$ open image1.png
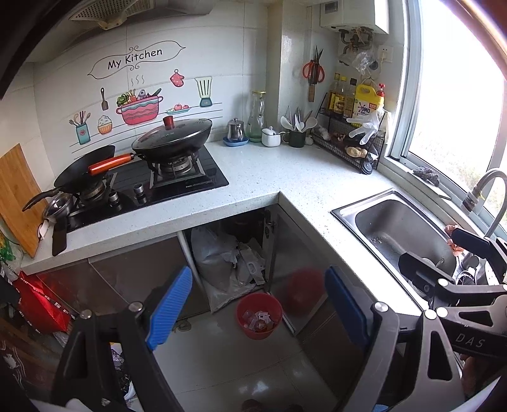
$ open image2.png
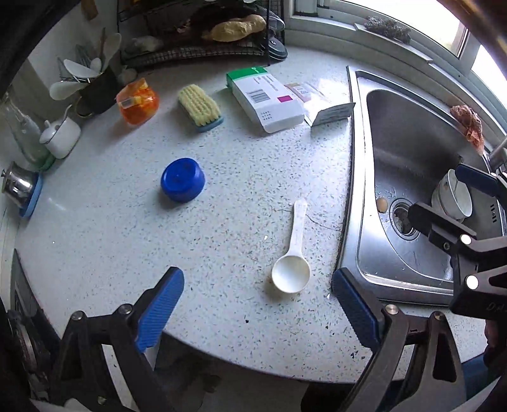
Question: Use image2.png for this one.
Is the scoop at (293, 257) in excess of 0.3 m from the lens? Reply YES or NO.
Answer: NO.

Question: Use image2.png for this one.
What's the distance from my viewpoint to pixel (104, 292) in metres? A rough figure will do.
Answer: About 0.15 m.

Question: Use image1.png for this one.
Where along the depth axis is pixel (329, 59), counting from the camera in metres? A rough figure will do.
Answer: About 0.70 m.

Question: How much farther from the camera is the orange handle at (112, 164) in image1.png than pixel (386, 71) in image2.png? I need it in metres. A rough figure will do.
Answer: 0.17 m.

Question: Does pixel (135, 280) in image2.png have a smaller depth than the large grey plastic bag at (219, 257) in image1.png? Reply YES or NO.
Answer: YES.

